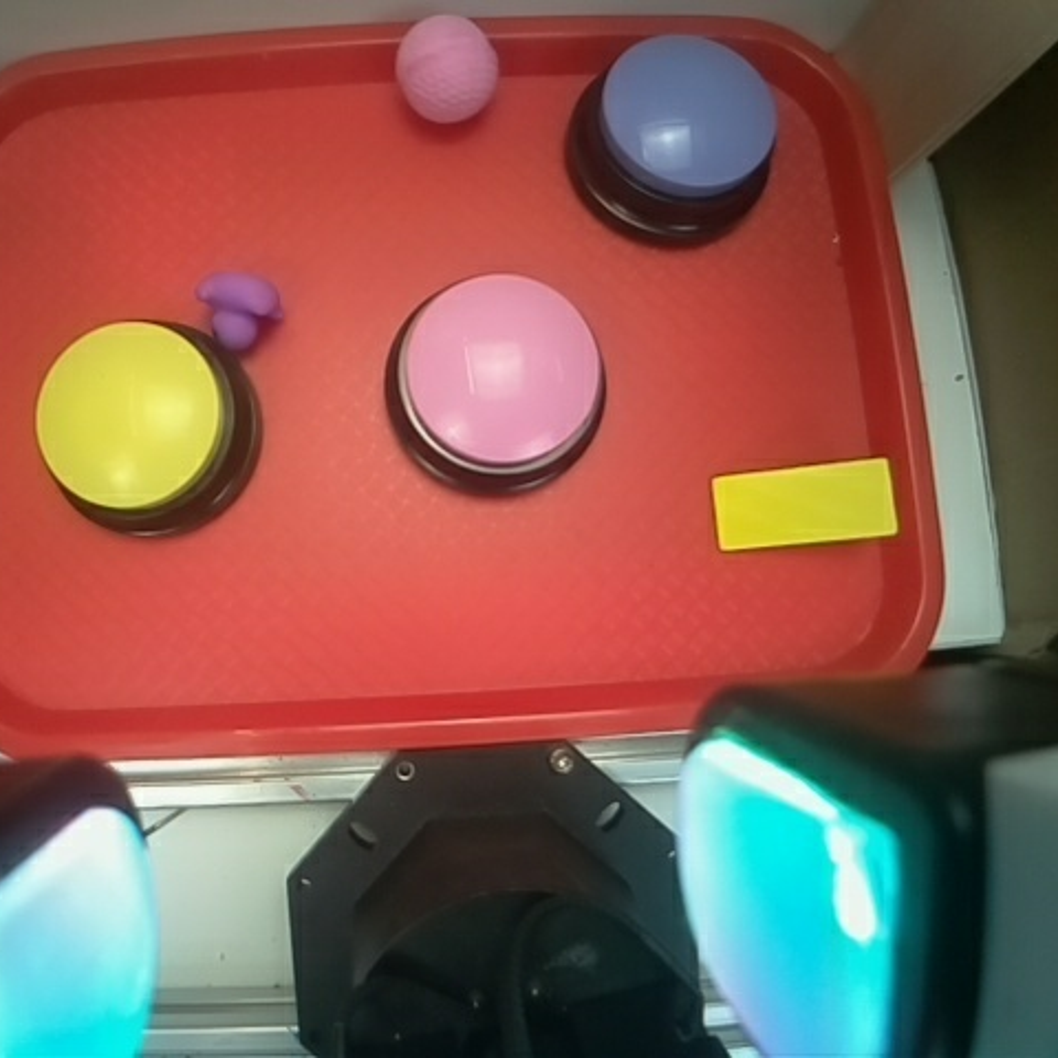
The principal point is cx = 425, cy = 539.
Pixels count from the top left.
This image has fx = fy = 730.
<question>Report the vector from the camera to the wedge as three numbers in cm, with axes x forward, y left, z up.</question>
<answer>28.4, -15.2, 1.4</answer>
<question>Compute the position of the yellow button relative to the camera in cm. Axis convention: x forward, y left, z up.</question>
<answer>26.2, 10.5, 4.3</answer>
